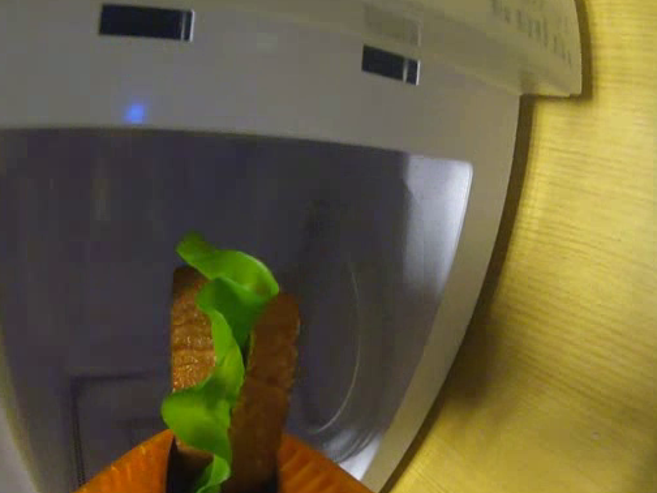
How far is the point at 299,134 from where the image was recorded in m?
0.119

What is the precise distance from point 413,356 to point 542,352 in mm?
65

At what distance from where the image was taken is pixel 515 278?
18.8cm

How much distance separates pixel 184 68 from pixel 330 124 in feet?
0.157

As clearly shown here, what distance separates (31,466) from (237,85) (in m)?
0.176

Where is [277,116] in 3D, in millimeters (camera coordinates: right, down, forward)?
(-13, -42, 113)

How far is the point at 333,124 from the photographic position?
0.124 m

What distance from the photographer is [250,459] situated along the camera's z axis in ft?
0.328

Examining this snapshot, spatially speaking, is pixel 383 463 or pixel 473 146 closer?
pixel 473 146

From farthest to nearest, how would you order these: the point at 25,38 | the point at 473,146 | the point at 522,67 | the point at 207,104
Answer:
the point at 473,146, the point at 522,67, the point at 207,104, the point at 25,38

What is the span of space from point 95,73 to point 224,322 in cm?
8.3

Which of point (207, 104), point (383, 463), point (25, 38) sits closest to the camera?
point (25, 38)

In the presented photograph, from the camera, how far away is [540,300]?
174 millimetres

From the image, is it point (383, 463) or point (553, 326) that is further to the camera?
point (383, 463)

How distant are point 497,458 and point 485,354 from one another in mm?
65

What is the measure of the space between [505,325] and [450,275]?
0.159 feet

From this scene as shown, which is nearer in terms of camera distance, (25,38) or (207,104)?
(25,38)

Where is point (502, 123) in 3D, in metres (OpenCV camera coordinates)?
(0.079, -0.060, 0.165)

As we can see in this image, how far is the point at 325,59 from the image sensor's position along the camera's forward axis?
0.373ft

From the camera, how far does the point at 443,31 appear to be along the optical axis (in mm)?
108

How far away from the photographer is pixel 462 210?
6.62 inches

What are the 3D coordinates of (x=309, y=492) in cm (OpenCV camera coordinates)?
(0.0, 7.3, 9.3)

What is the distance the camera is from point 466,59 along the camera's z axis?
13.0 centimetres
